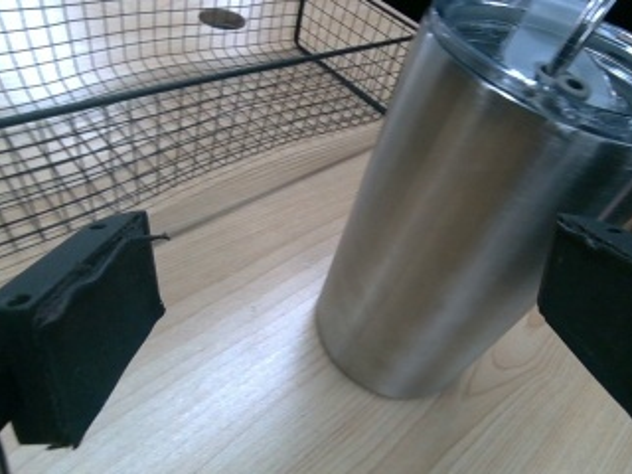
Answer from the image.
Q1. Let me know the depth of the spot at pixel 24,182. I need it in cm.
A1. 26.0 cm

Q2. 20 cm — is the spot at pixel 255,113 closer than that to the camera?
A2. no

Q3. Estimate depth: the spot at pixel 461,210. I need it in cm.
A3. 13.0 cm

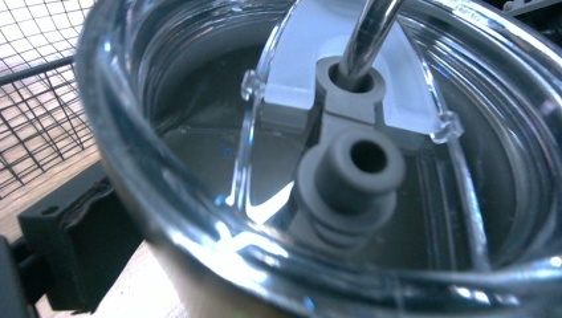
Q4. Let me know the depth of the spot at pixel 4,171. I need it in cm.
A4. 19.2 cm

Q5. 30 cm — is the spot at pixel 145,289 closer than that to the camera?
A5. yes

Q6. Estimate depth: the spot at pixel 32,182. I need it in cm.
A6. 19.2 cm

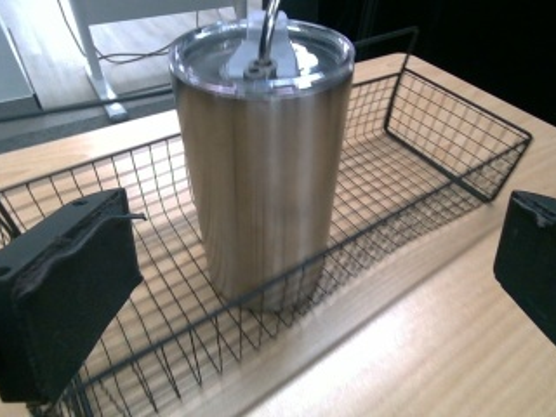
Q7. Let me know the depth of the spot at pixel 303,383. I need it in cm.
A7. 23.1 cm

Q8. 14 cm — is the spot at pixel 341,310 closer than that to the camera?
A8. no

Q9. Estimate depth: the spot at pixel 367,275. I need it in cm.
A9. 29.0 cm

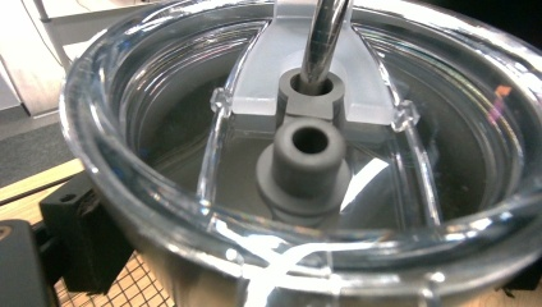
Q10. Let me know the depth of the spot at pixel 35,196. I need it in cm.
A10. 35.7 cm

Q11. 100 cm — is the spot at pixel 37,86 closer than that to the camera?
A11. no

Q12. Estimate depth: the spot at pixel 44,78. I need it in cm.
A12. 161.2 cm

